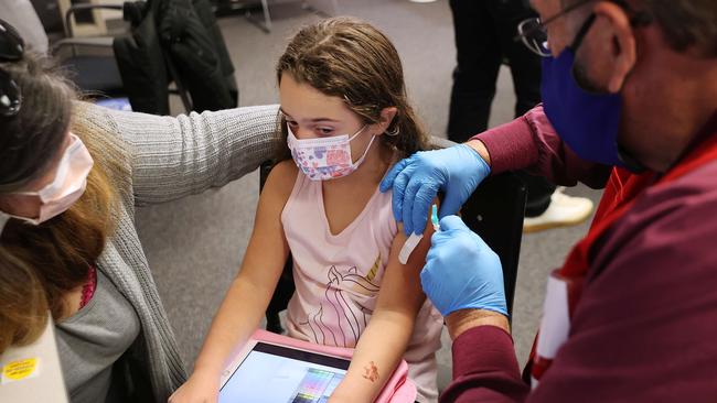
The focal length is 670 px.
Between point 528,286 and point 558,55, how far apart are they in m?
1.70

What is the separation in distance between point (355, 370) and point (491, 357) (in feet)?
1.16

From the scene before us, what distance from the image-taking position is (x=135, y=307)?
121 centimetres

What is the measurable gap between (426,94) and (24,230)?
2804 millimetres

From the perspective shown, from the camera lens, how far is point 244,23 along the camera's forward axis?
4.91 metres

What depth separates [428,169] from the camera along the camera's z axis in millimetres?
1218

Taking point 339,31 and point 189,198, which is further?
point 189,198

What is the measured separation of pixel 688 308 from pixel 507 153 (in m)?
0.70

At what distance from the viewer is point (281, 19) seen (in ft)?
15.9

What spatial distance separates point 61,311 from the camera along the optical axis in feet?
3.61

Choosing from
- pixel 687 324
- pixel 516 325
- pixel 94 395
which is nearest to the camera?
pixel 687 324

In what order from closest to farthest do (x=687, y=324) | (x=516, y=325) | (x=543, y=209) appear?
(x=687, y=324)
(x=516, y=325)
(x=543, y=209)

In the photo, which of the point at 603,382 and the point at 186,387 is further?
the point at 186,387

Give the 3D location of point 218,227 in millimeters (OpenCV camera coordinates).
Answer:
(-587, 109, 2809)

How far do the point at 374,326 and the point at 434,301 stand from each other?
0.62 ft

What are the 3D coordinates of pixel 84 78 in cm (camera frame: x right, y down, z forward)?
(-113, -51, 276)

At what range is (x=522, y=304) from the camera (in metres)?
2.26

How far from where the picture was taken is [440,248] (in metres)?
1.07

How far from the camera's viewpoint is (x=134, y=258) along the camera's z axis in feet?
4.07

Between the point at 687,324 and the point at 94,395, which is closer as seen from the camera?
the point at 687,324

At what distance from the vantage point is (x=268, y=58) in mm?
4238

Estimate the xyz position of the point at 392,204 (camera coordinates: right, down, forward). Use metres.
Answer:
(0.06, 0.01, 1.27)

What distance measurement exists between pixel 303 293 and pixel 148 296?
0.30m
